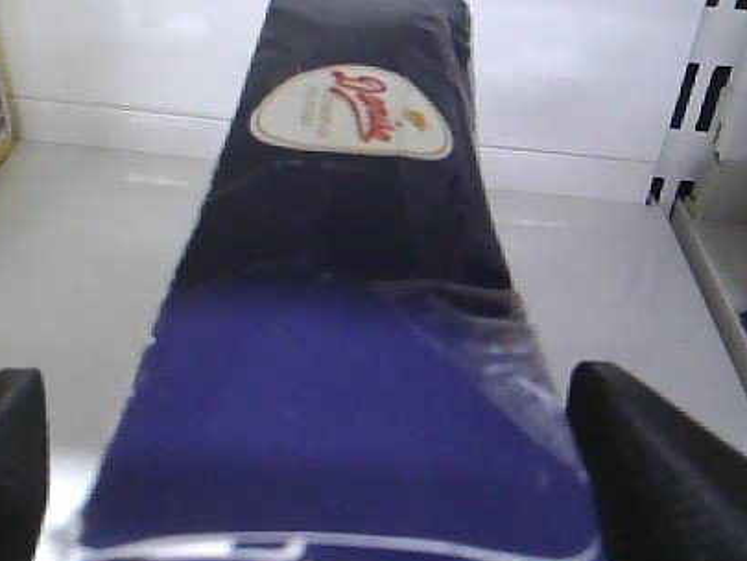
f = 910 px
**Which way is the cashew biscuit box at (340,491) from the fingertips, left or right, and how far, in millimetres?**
2 millimeters to the right

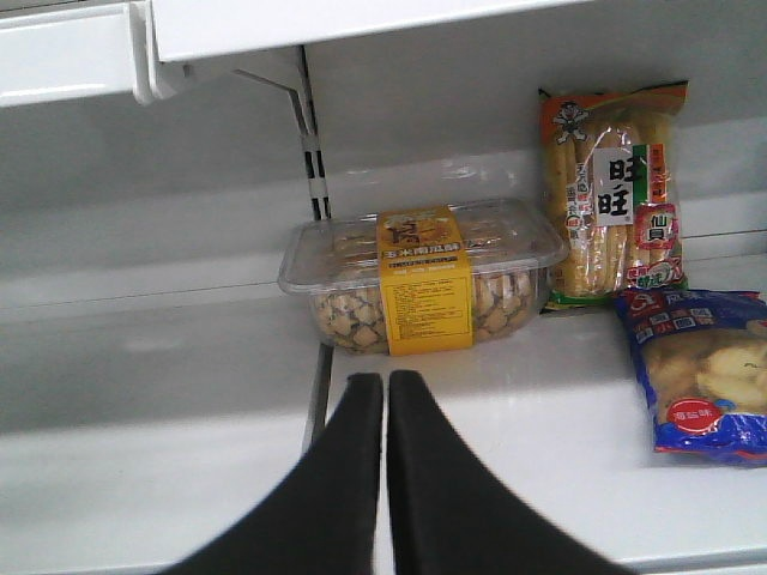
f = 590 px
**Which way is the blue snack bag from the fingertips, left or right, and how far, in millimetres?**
230 millimeters to the right

